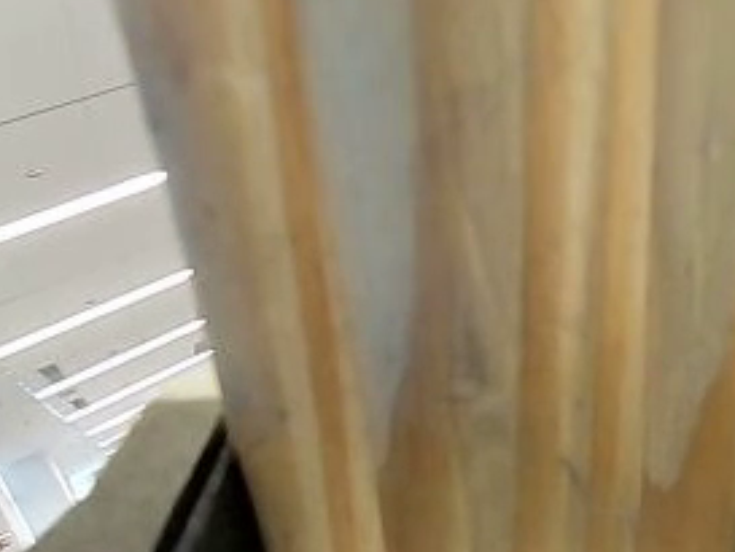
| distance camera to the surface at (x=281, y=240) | 0.064 m |
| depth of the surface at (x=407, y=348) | 0.064 m |
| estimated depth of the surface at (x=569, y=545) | 0.067 m |
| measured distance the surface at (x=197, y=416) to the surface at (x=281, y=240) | 0.020 m |
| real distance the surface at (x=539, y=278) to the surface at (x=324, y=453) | 0.023 m |
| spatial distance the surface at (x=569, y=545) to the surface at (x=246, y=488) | 0.028 m |
